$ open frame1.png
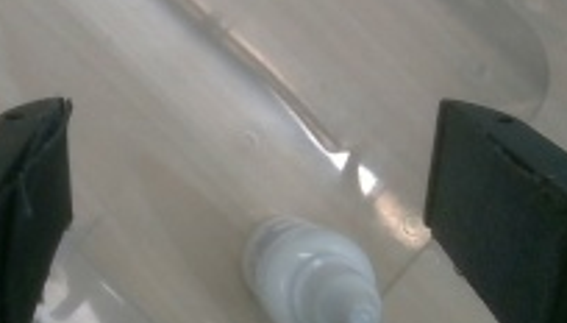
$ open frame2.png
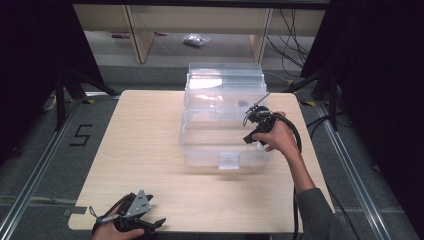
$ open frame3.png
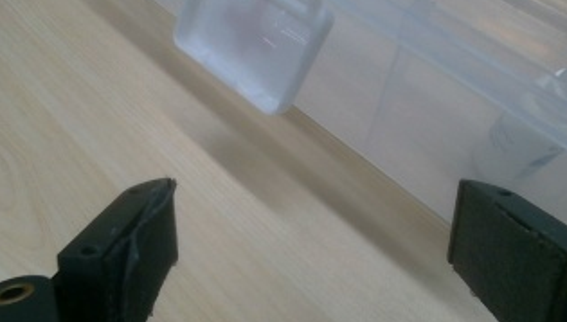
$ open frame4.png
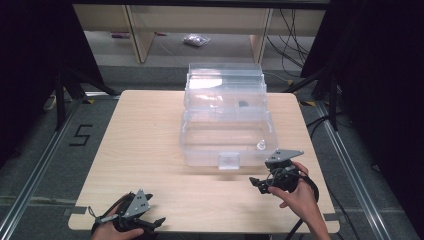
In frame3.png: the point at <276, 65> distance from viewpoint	160 millimetres
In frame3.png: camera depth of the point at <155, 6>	270 millimetres
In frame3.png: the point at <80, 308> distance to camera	65 millimetres
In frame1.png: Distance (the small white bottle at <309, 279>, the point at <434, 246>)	96 millimetres
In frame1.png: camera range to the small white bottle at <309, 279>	153 millimetres
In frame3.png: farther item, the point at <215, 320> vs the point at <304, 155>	the point at <304, 155>
